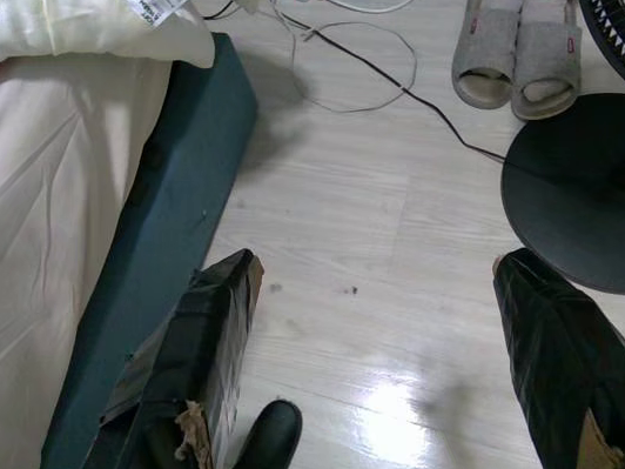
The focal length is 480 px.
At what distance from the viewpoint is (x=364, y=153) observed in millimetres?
809

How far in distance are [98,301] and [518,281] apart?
55.3 cm

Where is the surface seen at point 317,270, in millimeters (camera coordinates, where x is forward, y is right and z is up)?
(757, 9, -56)

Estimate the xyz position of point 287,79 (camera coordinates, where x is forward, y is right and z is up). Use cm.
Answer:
(89.4, -4.7, 29.5)

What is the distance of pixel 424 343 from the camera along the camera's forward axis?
26.93 inches

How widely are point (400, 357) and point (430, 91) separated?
0.456 metres

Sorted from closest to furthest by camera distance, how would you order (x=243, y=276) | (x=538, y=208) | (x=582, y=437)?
(x=582, y=437)
(x=243, y=276)
(x=538, y=208)

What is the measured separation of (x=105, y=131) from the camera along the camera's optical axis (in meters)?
0.491

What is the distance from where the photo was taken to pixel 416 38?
85.9 cm

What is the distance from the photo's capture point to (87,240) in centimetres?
49.7

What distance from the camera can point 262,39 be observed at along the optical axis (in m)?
0.937

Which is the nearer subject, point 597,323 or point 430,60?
point 597,323

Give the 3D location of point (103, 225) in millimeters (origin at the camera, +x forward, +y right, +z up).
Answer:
(518, -222, 11)

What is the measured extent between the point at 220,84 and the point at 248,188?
0.199 metres

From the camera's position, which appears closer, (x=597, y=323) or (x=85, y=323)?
(x=597, y=323)

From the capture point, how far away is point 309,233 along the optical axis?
0.783m

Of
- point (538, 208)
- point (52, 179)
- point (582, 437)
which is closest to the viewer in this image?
point (582, 437)

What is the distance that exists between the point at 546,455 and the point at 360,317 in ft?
2.117

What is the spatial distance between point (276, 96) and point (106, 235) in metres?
0.470

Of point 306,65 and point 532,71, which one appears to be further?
point 306,65

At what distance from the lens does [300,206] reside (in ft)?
2.637

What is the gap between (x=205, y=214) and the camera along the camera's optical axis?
76.5 centimetres

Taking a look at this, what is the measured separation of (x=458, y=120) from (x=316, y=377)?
475mm
